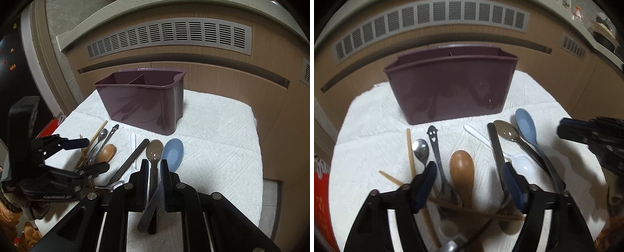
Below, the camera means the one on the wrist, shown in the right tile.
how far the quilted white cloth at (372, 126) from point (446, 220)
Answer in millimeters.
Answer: About 217 millimeters
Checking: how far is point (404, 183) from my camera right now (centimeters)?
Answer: About 13 centimeters
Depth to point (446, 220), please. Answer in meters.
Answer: About 0.10 meters
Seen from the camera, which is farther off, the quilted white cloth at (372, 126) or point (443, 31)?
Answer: Point (443, 31)
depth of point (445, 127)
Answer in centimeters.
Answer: About 19 centimeters
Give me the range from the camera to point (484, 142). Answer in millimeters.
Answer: About 176 millimeters
